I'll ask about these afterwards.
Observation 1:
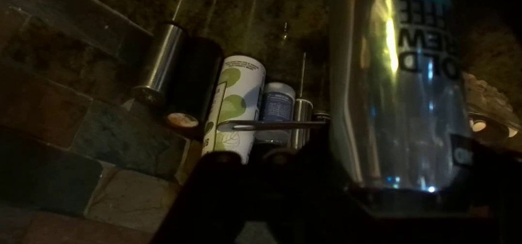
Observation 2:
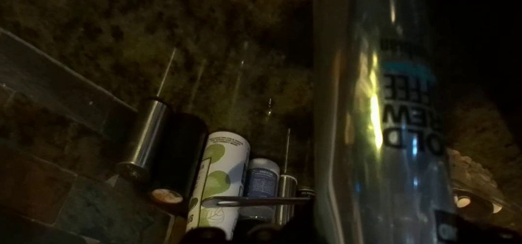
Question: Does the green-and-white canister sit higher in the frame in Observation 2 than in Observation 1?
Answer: No.

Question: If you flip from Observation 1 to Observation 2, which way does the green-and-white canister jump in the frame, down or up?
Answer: Down.

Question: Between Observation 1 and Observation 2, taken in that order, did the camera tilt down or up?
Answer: Up.

